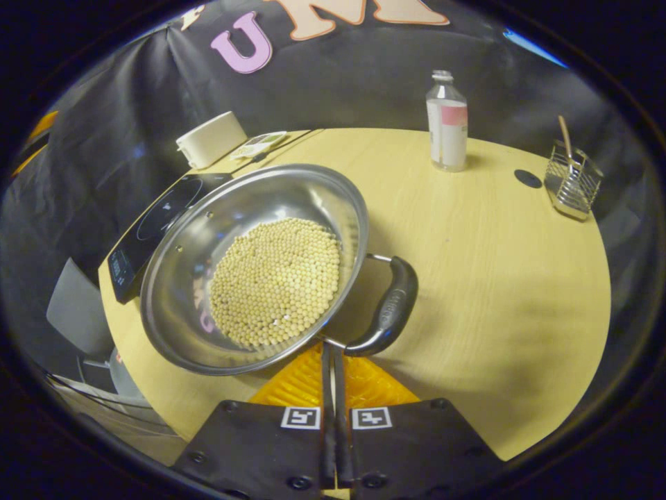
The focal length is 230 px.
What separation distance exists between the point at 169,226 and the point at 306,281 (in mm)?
285

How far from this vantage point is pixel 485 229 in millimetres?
229

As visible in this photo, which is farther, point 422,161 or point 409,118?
point 409,118

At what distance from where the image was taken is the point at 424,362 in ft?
0.53

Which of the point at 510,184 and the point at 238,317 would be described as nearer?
the point at 238,317

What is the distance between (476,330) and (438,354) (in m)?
0.04

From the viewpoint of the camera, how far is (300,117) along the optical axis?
546 mm

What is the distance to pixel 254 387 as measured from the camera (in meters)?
0.17

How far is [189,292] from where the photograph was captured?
0.23 metres

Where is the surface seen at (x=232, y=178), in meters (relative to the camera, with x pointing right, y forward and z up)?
(-0.202, 0.393, 0.165)

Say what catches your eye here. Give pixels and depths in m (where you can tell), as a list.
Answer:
- bottle (447, 125): 0.242 m
- steel pot (254, 271): 0.240 m
- black induction cooktop (157, 229): 0.323 m
- wire holder (572, 180)

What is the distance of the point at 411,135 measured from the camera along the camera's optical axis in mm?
428

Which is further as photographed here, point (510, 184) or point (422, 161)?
point (422, 161)

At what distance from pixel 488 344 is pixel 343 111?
0.62 m

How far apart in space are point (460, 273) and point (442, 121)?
242mm

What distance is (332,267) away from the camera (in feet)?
0.71

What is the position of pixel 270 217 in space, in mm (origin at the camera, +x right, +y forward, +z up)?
(-82, 284, 50)

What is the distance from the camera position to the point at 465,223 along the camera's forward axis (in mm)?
244
